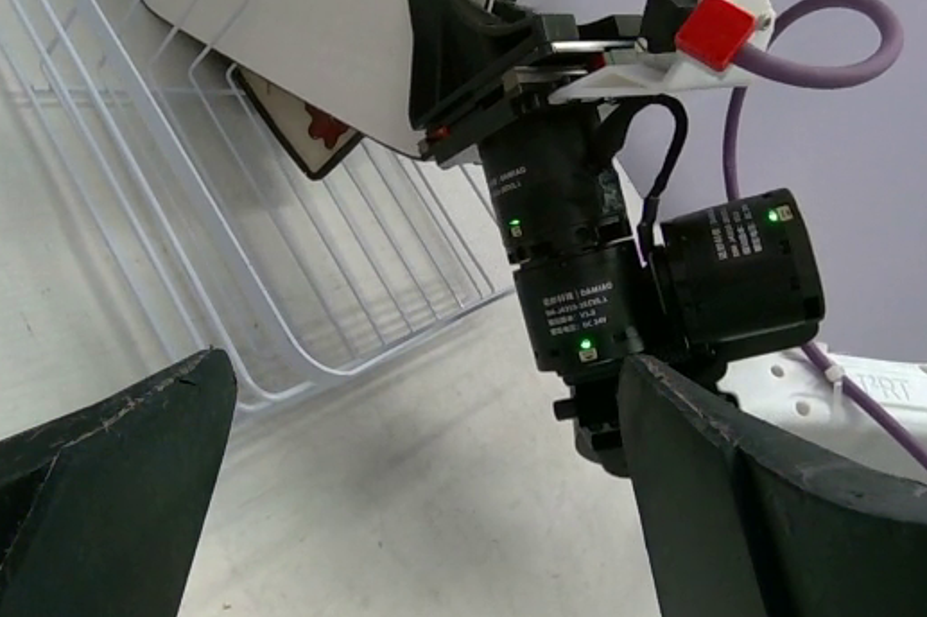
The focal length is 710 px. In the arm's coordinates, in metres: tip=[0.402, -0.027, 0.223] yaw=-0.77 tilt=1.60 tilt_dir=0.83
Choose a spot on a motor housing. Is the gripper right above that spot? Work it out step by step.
Motor housing: pixel (578, 284)
Where the gripper would land: (64, 603)
Offset right in the image ≈ 0.109 m
Offset up in the image ≈ 0.113 m
Image right, in the arm's axes = (cos(yaw), sin(yaw)) = (cos(-0.77), sin(-0.77)) = (0.718, -0.696)
Image up, in the arm's axes = (-sin(yaw), cos(yaw)) = (0.696, 0.718)
Move = offset right * image right + offset up * image up = 0.109 * (0.718, -0.696) + 0.113 * (0.696, 0.718) = (0.157, 0.005) m
New position = tip + move = (0.402, -0.027) + (0.157, 0.005) = (0.559, -0.022) m
Distance to move = sqrt(0.157^2 + 0.005^2) = 0.157 m
Lined up (within 0.02 m)? 0.157 >= 0.02, so no
